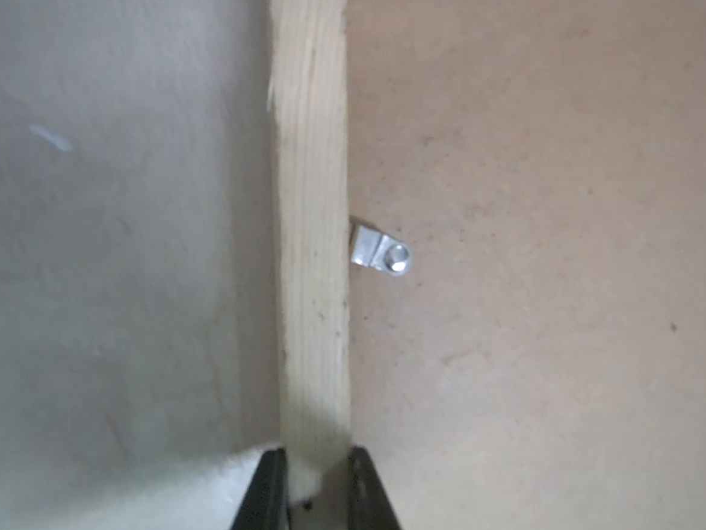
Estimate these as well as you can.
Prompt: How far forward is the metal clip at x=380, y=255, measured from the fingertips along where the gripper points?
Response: 2.6 centimetres

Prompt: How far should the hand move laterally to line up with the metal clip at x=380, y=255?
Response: right by 1.6 centimetres

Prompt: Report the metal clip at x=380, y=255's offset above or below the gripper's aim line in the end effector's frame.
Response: up by 4.0 centimetres

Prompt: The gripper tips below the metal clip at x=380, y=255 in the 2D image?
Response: yes

